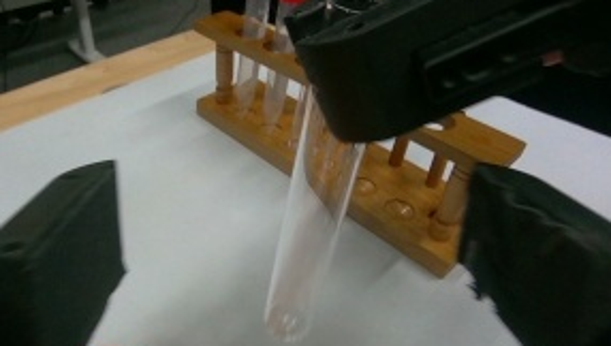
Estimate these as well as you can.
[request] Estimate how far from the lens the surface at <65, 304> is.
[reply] 7.1 centimeters
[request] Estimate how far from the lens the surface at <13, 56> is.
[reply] 172.9 centimeters
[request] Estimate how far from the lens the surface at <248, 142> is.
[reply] 36.7 centimeters
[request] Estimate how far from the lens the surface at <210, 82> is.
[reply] 45.0 centimeters
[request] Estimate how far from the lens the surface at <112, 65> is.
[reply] 50.0 centimeters
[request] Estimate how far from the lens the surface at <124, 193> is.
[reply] 31.6 centimeters
